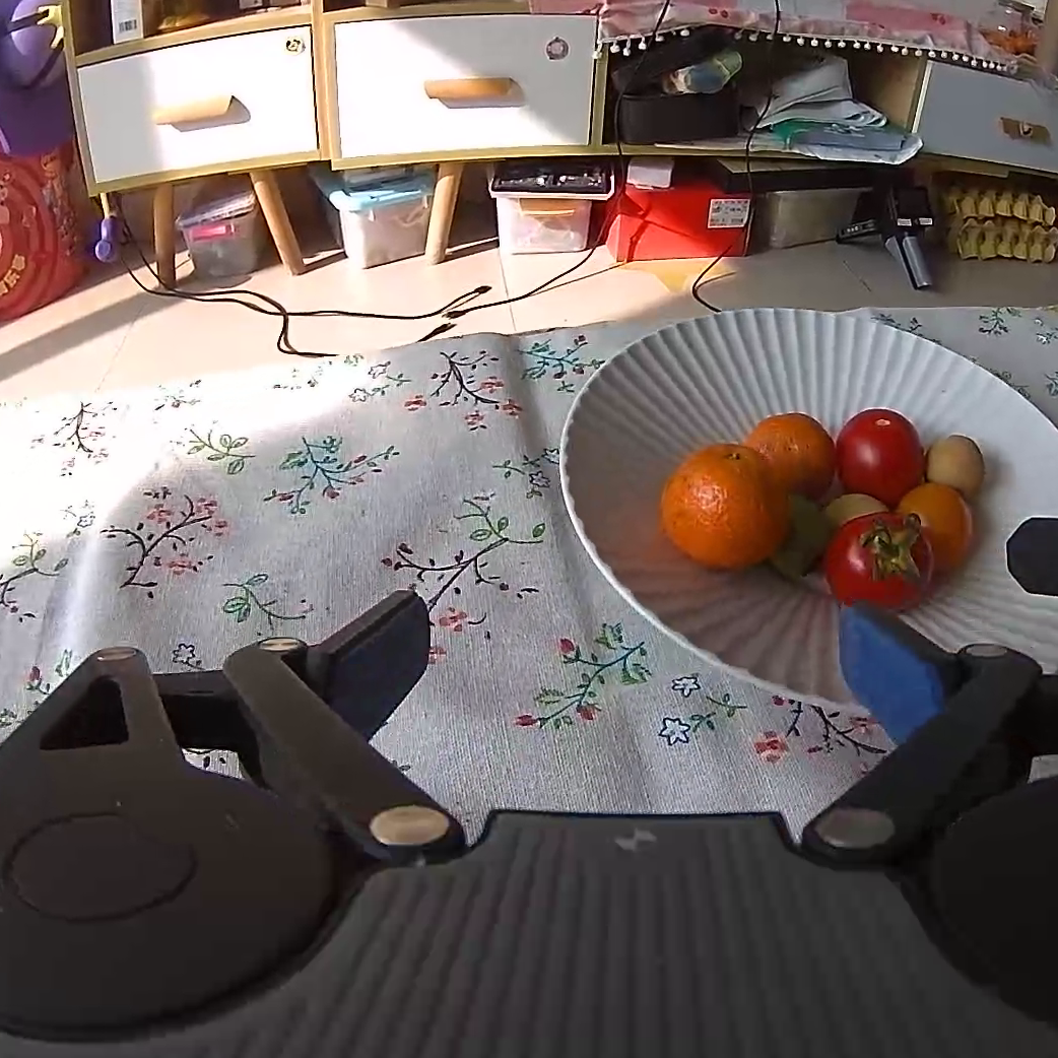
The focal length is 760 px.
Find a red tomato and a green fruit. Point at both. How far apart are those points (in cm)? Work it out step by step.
Red tomato: at (879, 560), depth ≈ 22.8 cm
Green fruit: at (806, 542), depth ≈ 25.6 cm
Offset across the image ≈ 1.8 cm
Depth offset = 25.6 - 22.8 = 2.8 cm
Distance = √(offset across the image² + depth offset²) = √(1.8² + 2.8²) = 3.3 cm
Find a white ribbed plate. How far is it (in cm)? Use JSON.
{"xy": [687, 386], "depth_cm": 31.4}
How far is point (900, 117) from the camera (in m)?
1.147
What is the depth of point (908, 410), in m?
0.324
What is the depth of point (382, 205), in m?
1.055
